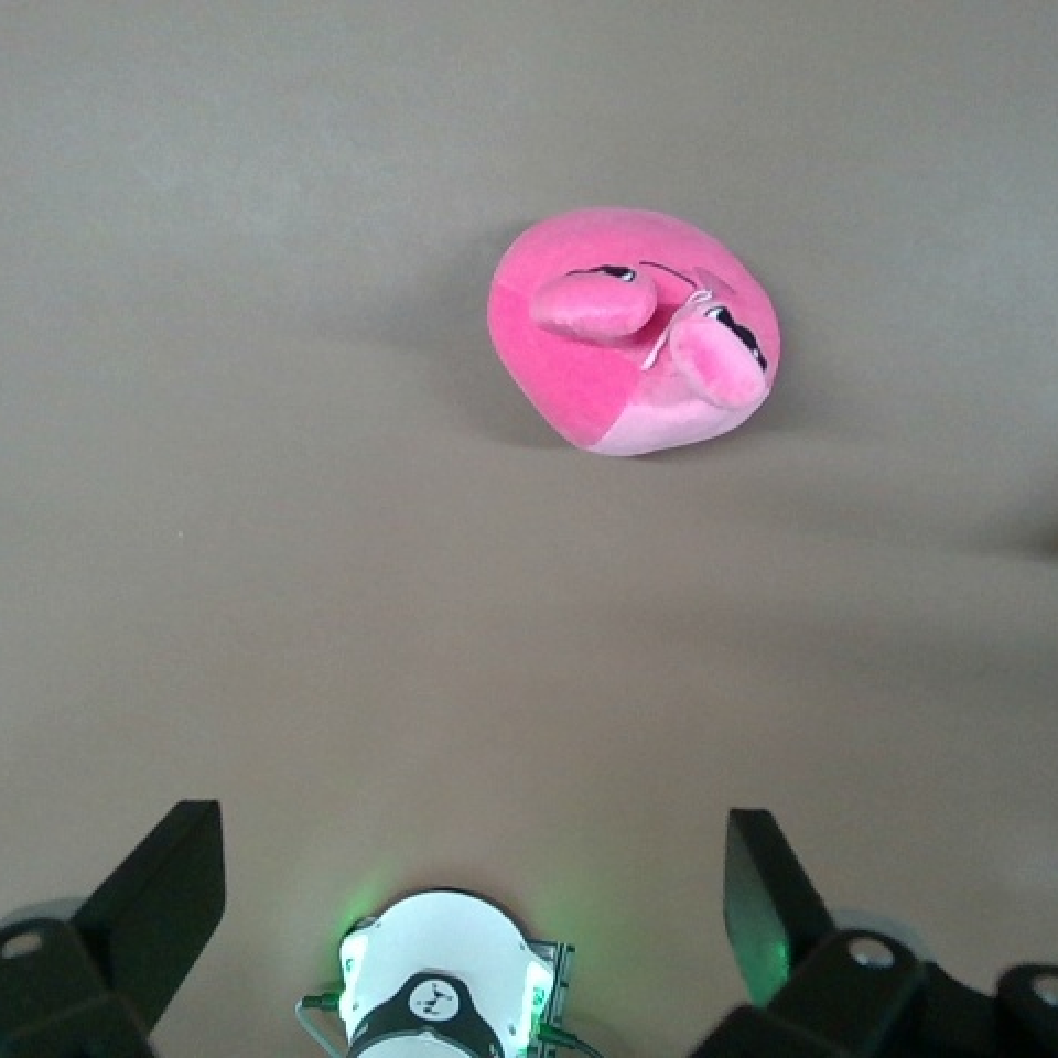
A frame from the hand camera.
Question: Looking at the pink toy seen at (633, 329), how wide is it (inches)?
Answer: 6.3 in.

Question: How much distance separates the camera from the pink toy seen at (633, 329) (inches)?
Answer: 16.0 in.

